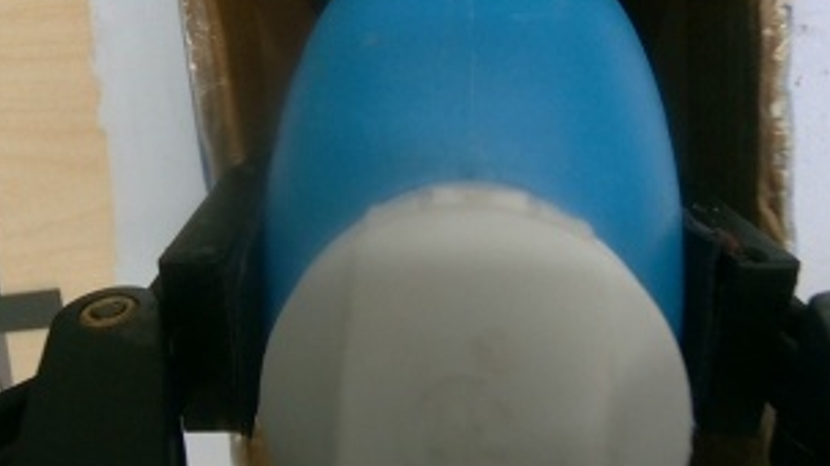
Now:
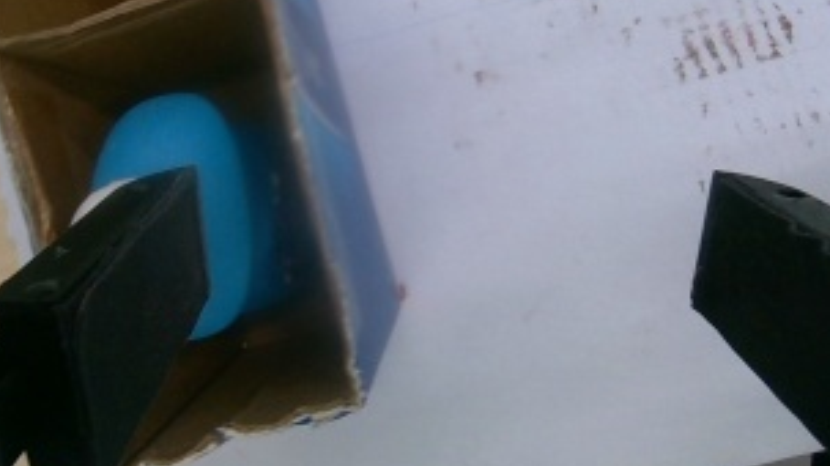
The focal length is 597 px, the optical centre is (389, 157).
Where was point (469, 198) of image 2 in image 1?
hidden
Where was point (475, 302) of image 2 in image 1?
hidden
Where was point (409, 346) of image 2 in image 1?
hidden
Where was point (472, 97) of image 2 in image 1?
hidden
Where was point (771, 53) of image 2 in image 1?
out of view
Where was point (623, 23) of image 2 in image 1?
out of view
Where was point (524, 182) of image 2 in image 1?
[807, 184]
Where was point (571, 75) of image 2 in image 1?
out of view
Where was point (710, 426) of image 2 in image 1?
out of view
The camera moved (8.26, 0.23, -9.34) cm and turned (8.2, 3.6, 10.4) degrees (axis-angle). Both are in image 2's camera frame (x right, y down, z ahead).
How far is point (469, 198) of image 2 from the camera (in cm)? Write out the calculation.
In image 1: hidden, so can't triangulate
Depth by eye ≈ 35.1 cm
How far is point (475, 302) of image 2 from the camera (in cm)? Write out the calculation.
In image 1: hidden, so can't triangulate
Depth by eye ≈ 34.9 cm
